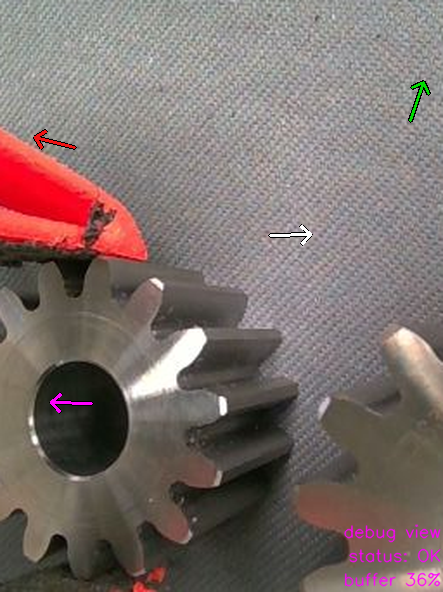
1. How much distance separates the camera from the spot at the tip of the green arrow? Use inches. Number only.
3.6
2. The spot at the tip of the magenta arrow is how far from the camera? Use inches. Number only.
3.5
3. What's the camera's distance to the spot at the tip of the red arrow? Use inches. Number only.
4.8
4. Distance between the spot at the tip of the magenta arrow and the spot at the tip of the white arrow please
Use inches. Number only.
1.7
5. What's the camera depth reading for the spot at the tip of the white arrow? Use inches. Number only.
3.9
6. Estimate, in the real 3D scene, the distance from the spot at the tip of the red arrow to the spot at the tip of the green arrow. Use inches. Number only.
2.6
